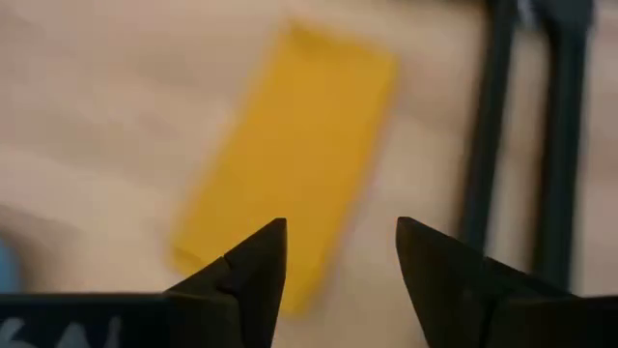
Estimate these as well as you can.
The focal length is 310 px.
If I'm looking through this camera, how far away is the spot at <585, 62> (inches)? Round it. The z-distance from the camera to the spot at <585, 62> is 10 in.
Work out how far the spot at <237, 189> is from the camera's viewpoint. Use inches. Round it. The distance between the lens and the spot at <237, 189> is 10 in.
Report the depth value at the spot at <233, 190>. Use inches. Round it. The spot at <233, 190> has a depth from the camera of 10 in.
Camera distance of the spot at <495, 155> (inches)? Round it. The z-distance from the camera to the spot at <495, 155> is 10 in.
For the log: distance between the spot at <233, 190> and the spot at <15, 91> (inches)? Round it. The 3D distance between the spot at <233, 190> and the spot at <15, 91> comes to 10 in.
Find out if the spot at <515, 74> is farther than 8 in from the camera yes
